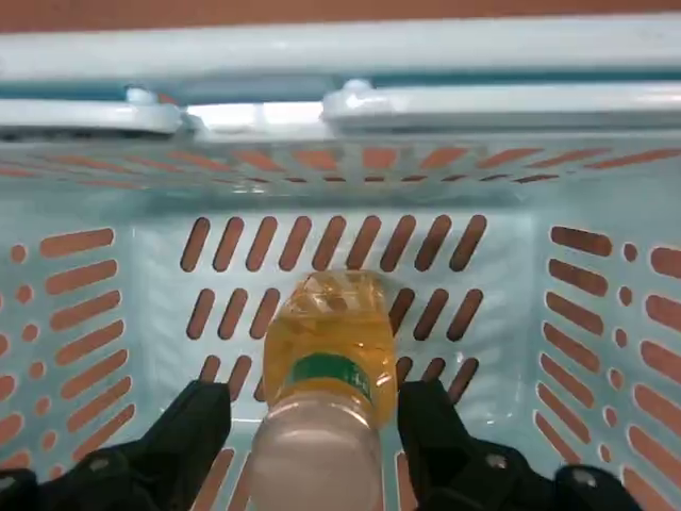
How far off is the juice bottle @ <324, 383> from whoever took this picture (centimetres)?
13.7 centimetres
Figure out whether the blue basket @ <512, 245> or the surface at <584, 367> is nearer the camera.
the surface at <584, 367>
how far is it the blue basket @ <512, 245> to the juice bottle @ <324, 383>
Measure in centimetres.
17.1 centimetres
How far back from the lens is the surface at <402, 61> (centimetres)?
7.5 centimetres
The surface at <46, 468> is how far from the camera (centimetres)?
20.4 centimetres
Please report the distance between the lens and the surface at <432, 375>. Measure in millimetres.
277 millimetres
